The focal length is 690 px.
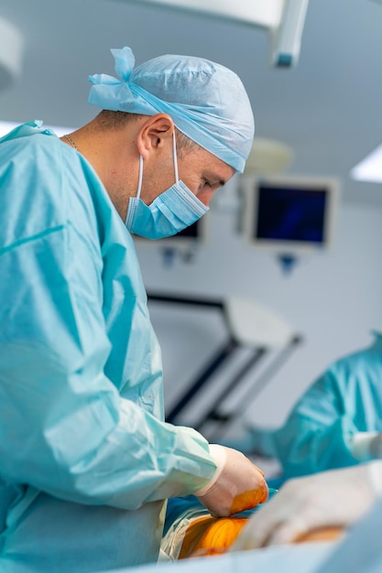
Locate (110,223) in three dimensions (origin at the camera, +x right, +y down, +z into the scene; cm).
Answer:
(-13, -10, 111)

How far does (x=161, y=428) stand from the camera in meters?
1.03

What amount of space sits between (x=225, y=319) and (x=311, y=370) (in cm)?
99

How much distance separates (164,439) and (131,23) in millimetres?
1908

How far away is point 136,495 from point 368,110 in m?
2.63

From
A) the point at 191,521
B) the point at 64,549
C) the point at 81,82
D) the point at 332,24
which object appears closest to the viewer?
the point at 64,549

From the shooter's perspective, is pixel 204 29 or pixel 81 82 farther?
pixel 81 82

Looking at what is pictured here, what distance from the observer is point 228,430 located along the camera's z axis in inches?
195

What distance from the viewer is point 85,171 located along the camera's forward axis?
3.71 ft

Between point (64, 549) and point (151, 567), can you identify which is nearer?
point (151, 567)

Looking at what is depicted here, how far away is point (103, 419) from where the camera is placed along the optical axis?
0.95 m

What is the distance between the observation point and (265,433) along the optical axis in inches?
180

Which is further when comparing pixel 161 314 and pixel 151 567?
pixel 161 314

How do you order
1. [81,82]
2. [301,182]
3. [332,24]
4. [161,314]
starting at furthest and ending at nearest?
[161,314]
[301,182]
[81,82]
[332,24]

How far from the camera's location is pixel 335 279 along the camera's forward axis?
5.24 metres

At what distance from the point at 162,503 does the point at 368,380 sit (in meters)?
1.56

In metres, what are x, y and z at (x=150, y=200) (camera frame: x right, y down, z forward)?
(-0.08, -0.17, 1.37)

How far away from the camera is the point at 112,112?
1.37 m

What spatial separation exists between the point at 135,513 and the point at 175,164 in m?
0.65

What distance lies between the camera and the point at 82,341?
944mm

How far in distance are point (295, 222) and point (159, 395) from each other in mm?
2794

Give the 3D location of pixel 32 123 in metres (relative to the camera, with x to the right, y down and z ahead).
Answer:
(-0.30, -0.31, 1.31)

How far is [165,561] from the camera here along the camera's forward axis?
117 centimetres
